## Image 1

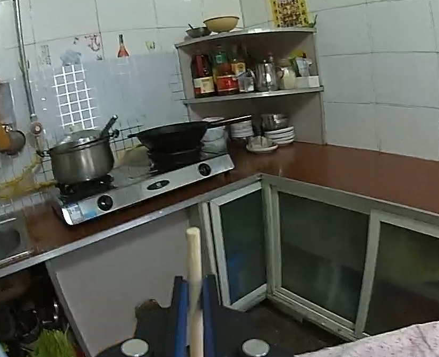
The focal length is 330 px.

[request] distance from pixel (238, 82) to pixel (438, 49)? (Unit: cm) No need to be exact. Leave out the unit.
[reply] 102
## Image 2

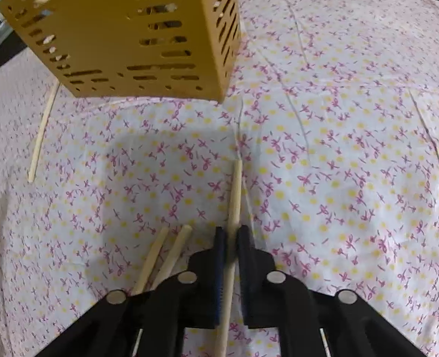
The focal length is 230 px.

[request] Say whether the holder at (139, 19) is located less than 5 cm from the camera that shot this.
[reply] no
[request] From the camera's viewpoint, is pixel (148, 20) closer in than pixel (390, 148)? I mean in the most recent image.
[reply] yes
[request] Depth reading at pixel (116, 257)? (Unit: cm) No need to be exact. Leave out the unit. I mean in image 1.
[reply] 109
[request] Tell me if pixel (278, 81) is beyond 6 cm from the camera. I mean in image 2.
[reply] yes
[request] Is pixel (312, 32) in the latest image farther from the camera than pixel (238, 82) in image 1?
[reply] no
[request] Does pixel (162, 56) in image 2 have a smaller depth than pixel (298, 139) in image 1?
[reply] yes
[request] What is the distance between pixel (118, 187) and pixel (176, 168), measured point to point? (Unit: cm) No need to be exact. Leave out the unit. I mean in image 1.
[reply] 26
